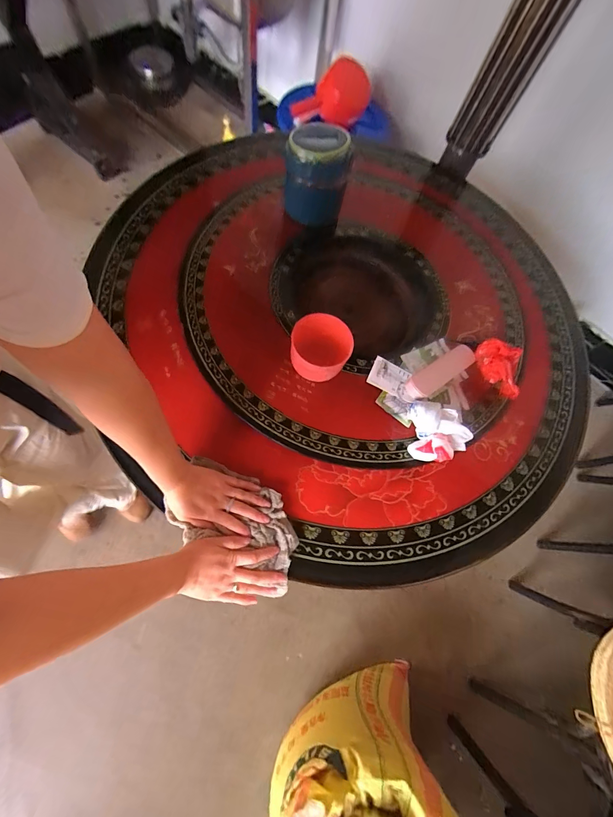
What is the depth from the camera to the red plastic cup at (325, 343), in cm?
58.8
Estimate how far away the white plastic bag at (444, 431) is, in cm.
57.1
